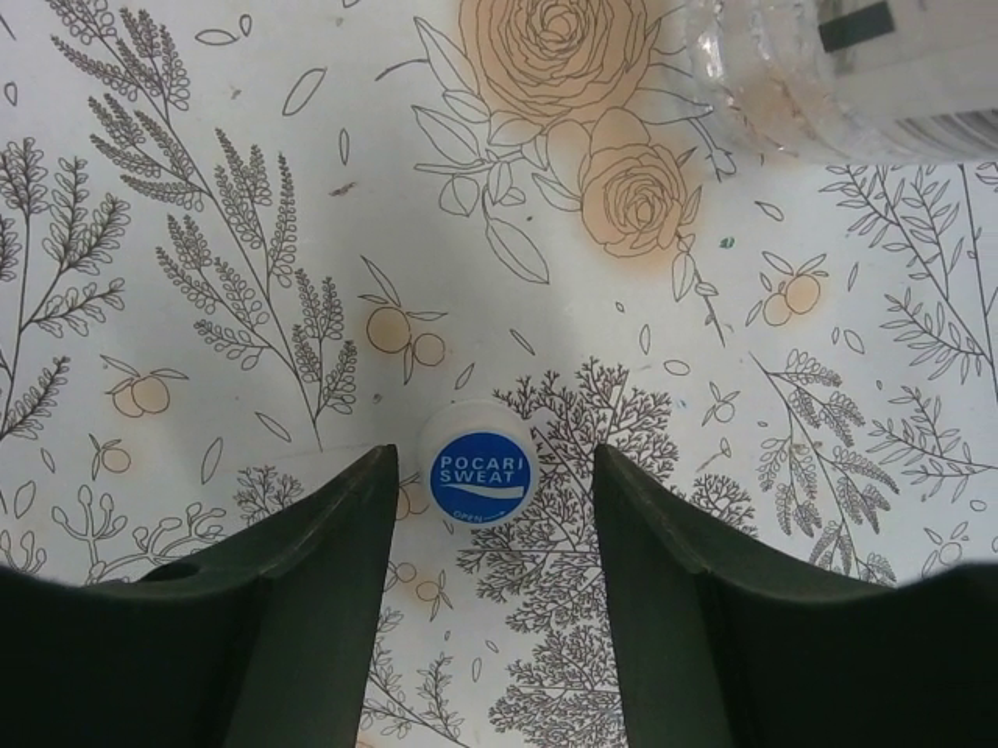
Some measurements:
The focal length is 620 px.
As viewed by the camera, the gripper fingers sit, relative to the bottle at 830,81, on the left.
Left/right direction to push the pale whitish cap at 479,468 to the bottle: right.
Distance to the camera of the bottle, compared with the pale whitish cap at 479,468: closer.
